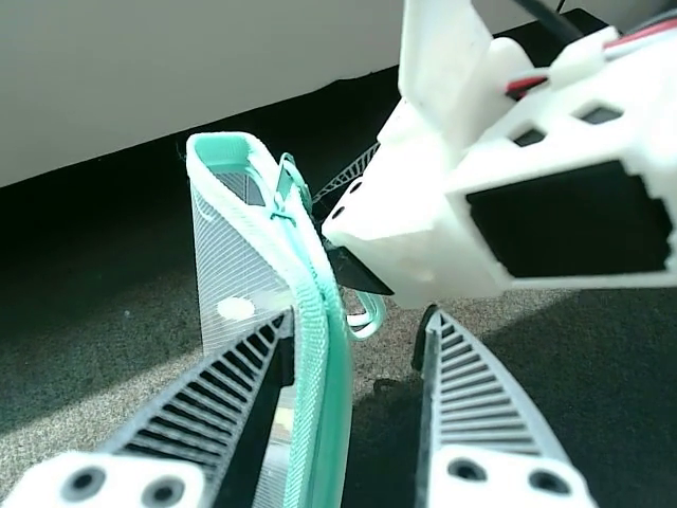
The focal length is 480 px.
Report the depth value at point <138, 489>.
70 mm

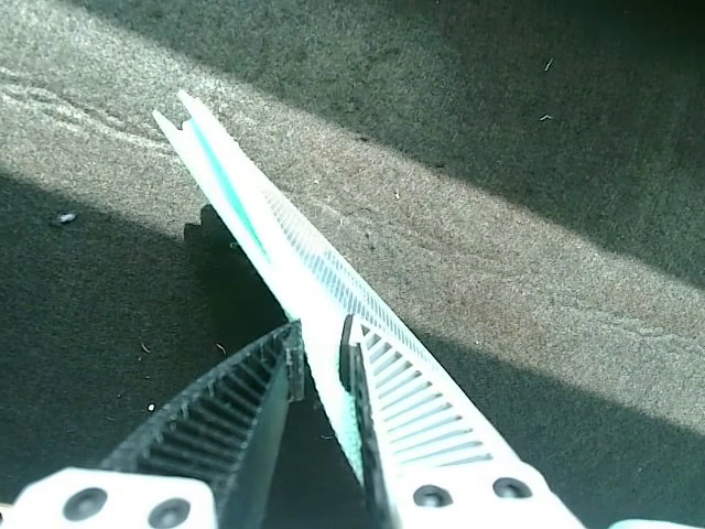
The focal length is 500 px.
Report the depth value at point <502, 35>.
317 mm

